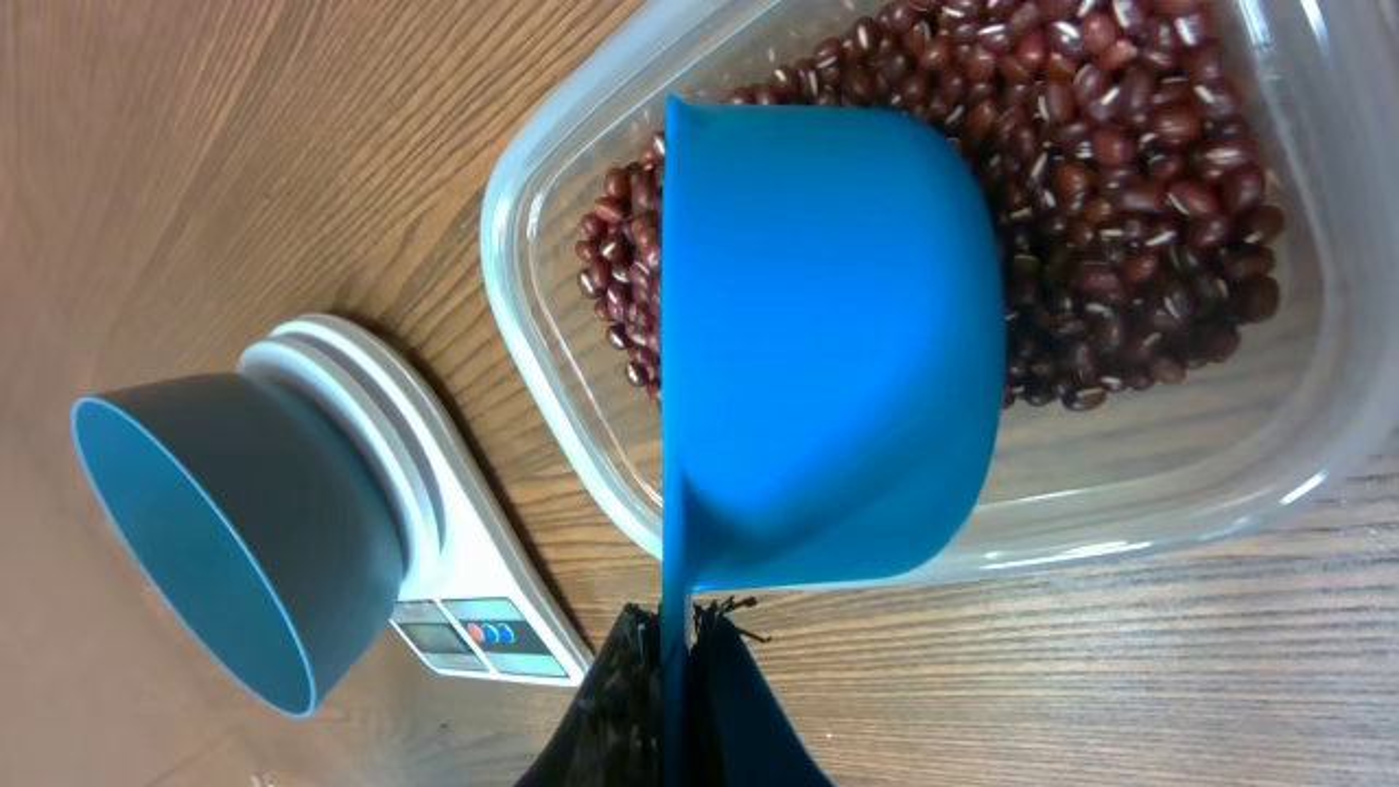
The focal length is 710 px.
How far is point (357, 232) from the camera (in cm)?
31.4
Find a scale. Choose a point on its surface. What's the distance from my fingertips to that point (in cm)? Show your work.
Where the fingertips would meet: pixel (692, 650), depth ≈ 9.5 cm
Scale: pixel (484, 626), depth ≈ 36.4 cm
Ahead = object depth − fingertip depth = 36.4 − 9.5 = 26.9 cm
Right of the fingertips ≈ -10.8 cm
Down from the fingertips ≈ 8.7 cm
Distance = √(ahead² + right² + down²) = √(26.9² + (-10.8)² + 8.7²) = 30.3 cm
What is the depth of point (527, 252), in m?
0.166
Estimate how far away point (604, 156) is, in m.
0.154
